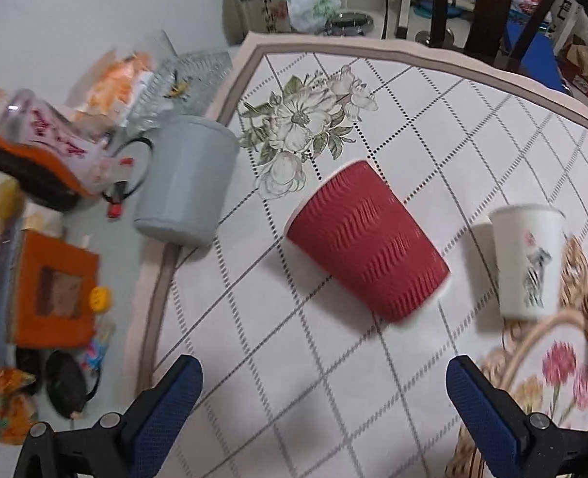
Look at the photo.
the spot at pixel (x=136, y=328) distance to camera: 27.6 centimeters.
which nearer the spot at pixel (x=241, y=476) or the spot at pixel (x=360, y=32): The spot at pixel (x=241, y=476).
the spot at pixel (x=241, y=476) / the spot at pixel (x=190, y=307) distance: 17.3 centimeters.
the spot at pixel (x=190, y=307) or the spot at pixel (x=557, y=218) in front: The spot at pixel (x=557, y=218).
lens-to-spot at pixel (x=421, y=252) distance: 18.5 centimeters.
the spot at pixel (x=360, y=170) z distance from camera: 19.4 centimeters.
